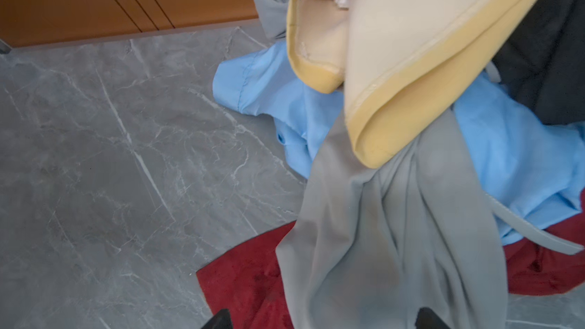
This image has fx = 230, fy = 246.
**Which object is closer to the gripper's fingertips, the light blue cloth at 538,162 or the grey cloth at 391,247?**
grey cloth

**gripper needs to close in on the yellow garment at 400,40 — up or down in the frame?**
up

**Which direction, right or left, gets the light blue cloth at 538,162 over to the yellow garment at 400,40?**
left

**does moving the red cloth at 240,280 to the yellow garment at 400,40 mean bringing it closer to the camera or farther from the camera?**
closer

